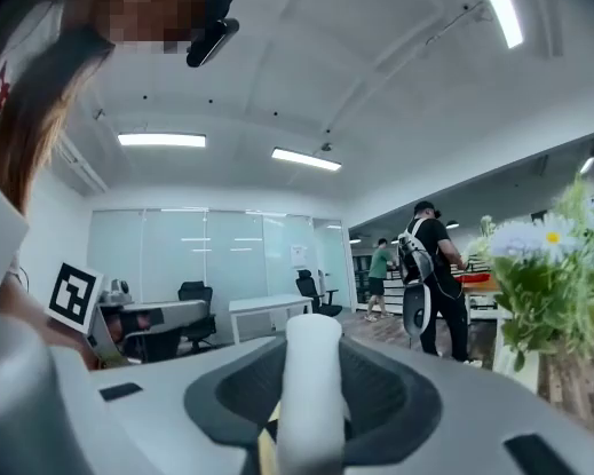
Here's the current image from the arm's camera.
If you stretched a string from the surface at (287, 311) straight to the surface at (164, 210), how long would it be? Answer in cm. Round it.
about 274 cm
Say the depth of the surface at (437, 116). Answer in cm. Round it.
about 207 cm
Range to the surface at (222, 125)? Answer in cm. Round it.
about 251 cm
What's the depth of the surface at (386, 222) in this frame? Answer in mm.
about 5348 mm
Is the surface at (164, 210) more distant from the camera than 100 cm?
yep
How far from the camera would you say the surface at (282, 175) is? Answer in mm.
about 3771 mm
